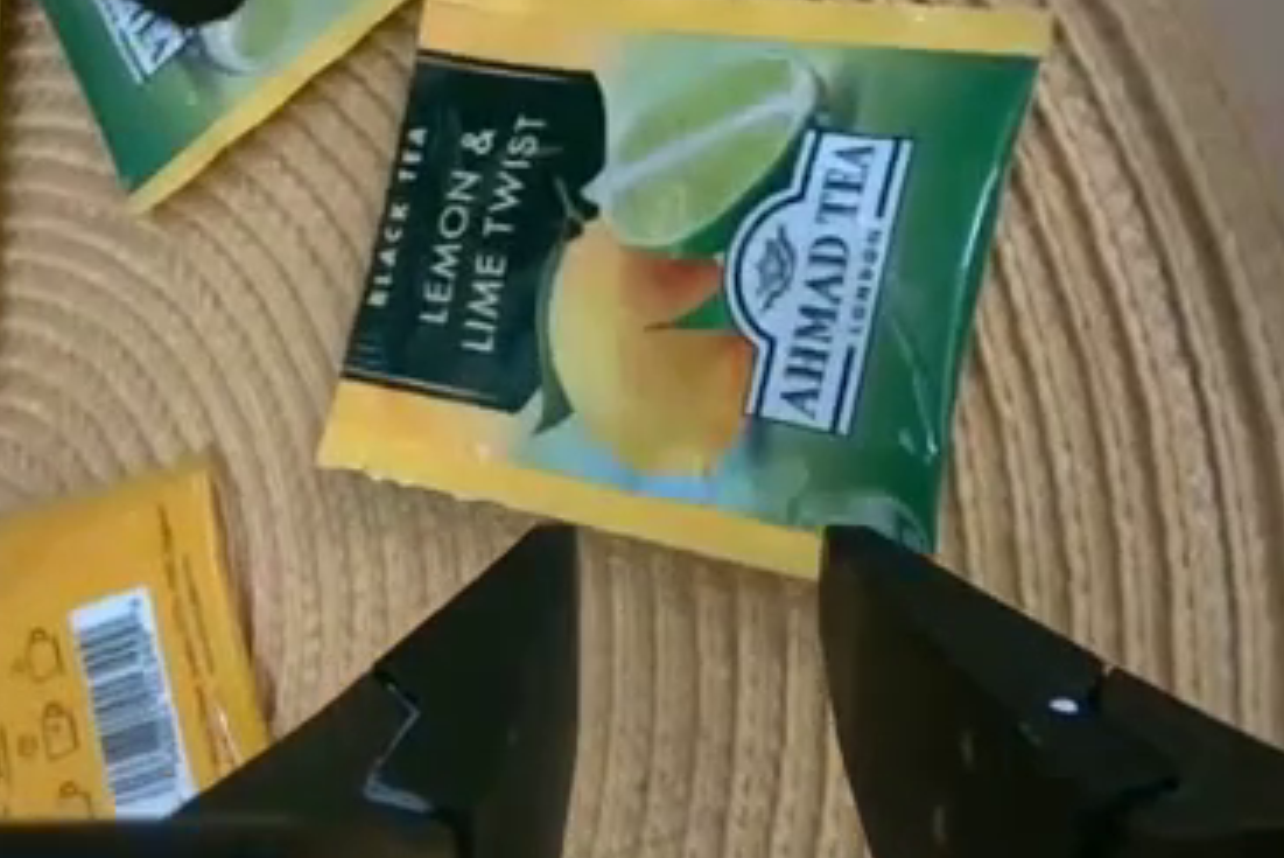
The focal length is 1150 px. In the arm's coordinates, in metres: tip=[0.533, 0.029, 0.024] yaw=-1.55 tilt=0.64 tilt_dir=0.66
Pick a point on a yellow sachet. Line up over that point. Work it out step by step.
Yellow sachet: pixel (26, 660)
Where the gripper would land: (785, 590)
Offset right in the image ≈ -0.106 m
Offset up in the image ≈ -0.011 m
Image right, in the arm's axes = (cos(yaw), sin(yaw)) = (cos(-1.55), sin(-1.55)) = (0.021, -1.000)
Image up, in the arm's axes = (-sin(yaw), cos(yaw)) = (1.000, 0.021)
Move = offset right × image right + offset up × image up = -0.106 × (0.021, -1.000) + (-0.011) × (1.000, 0.021) = (-0.013, 0.106) m
Target = tip + move = (0.533, 0.029) + (-0.013, 0.106) = (0.520, 0.135) m
Distance to move = √((-0.013)² + 0.106²) = 0.107 m
Already lined up (within 0.02 m)? 0.107 ≥ 0.02, so no
